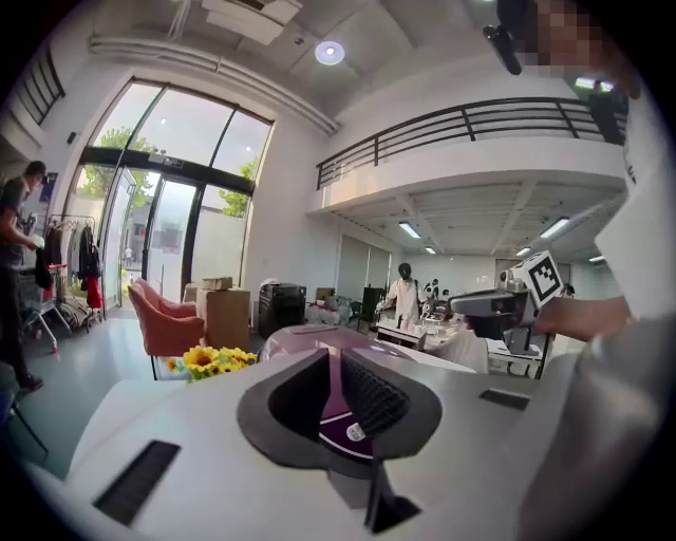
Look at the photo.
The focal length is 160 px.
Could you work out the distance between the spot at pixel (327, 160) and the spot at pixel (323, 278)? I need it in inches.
The spot at pixel (323, 278) lies at a distance from the spot at pixel (327, 160) of about 111.9 in.
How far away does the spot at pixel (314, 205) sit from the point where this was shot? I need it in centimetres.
In camera coordinates, the spot at pixel (314, 205) has a depth of 323.4 cm.
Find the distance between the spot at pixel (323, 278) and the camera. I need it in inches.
The depth of the spot at pixel (323, 278) is 157.8 in.
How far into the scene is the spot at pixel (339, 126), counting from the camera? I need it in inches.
Looking through the camera, the spot at pixel (339, 126) is about 126.9 in away.
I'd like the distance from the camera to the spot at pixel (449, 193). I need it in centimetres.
From where the picture was taken, the spot at pixel (449, 193) is about 219.0 cm away.
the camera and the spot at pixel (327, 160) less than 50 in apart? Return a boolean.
False
